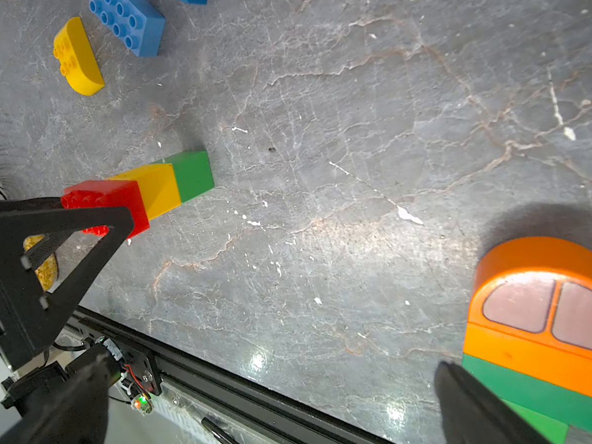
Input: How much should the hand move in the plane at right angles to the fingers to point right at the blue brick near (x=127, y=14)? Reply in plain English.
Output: Centering the claw on the blue brick near (x=127, y=14) means moving it 116 mm left and 85 mm up.
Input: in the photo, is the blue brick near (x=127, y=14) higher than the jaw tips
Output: Yes.
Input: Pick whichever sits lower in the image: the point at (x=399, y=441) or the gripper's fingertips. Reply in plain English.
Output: In the image, the point at (x=399, y=441) appears lower than the gripper's fingertips.
